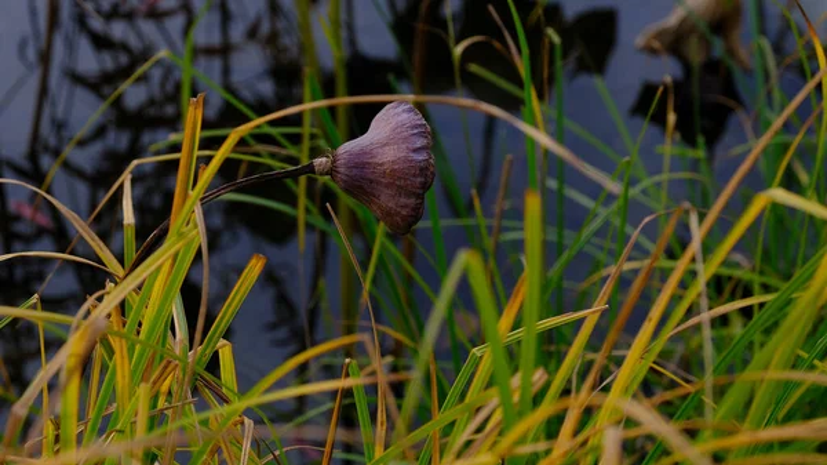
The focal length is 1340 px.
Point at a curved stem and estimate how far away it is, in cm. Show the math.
Location: (219, 193)
Opposite edges: (124, 273), (312, 160)
Apparent span = √((312 − 124)² + (273 − 160)²) = 219 px
Physical span ≈ 15.3 cm
Distance = focal length × physical span ÷ apparent span = 1340 × 15.3 ÷ 219 = 93.6 cm
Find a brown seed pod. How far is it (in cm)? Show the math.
Location: (388, 166)
Opposite edges: (388, 228), (394, 102)
Apparent span = √((394 − 388)² + (228 − 102)²) = 126 px
Physical span ≈ 8.9 cm
Distance = focal length × physical span ÷ apparent span = 1340 × 8.9 ÷ 126 = 94.7 cm
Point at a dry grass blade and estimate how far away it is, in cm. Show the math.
Location: (376, 344)
Opposite edges: (330, 206), (382, 451)
Apparent span = √((382 − 330)² + (451 − 206)²) = 250 px
Physical span ≈ 18.7 cm
Distance = focal length × physical span ÷ apparent span = 1340 × 18.7 ÷ 250 = 100.2 cm
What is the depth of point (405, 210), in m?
0.945
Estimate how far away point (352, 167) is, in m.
0.957
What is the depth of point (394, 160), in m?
0.946
